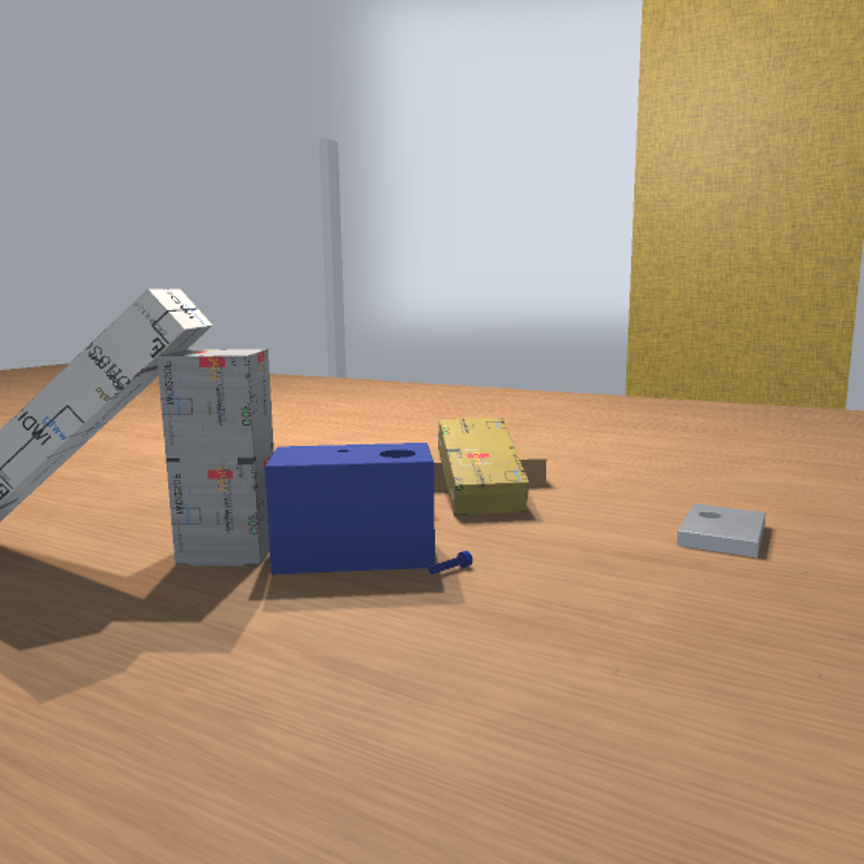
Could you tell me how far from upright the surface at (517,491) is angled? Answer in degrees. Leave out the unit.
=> 18
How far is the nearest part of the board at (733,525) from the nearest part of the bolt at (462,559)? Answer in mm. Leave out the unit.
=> 137
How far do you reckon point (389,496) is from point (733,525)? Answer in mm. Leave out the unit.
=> 228
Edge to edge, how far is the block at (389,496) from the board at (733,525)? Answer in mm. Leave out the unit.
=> 158
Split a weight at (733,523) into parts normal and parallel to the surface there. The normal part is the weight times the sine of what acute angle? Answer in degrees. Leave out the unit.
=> 90
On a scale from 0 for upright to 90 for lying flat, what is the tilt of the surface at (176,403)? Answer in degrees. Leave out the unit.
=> 0
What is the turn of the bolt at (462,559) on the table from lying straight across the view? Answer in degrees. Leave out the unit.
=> 40
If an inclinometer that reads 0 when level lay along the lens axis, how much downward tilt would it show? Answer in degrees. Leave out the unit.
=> 11
